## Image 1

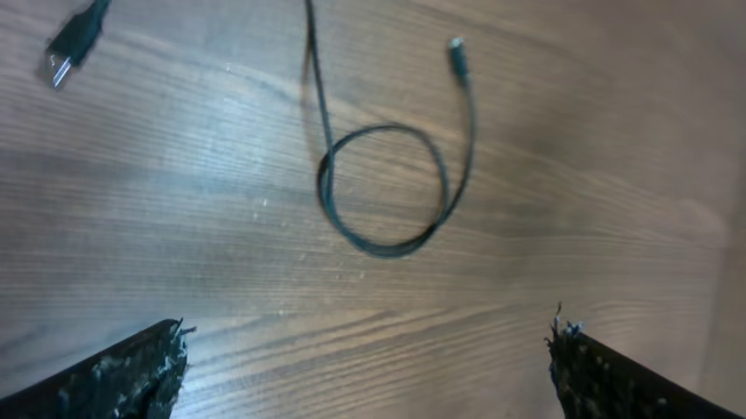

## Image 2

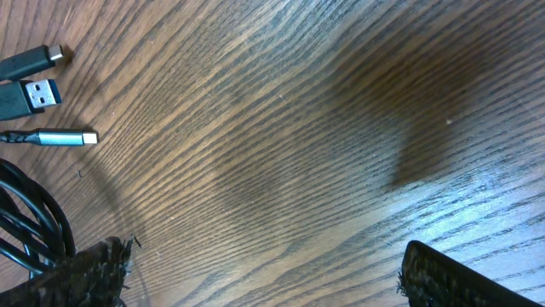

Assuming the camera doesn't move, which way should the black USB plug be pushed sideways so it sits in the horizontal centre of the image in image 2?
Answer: right
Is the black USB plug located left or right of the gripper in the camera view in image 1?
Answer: left
